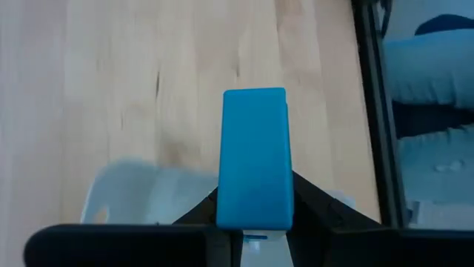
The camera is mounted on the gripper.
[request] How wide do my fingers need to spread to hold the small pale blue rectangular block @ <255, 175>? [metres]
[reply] 0.019
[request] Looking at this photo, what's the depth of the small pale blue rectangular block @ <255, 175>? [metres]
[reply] 0.063
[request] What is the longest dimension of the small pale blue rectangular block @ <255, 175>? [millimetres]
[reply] 40
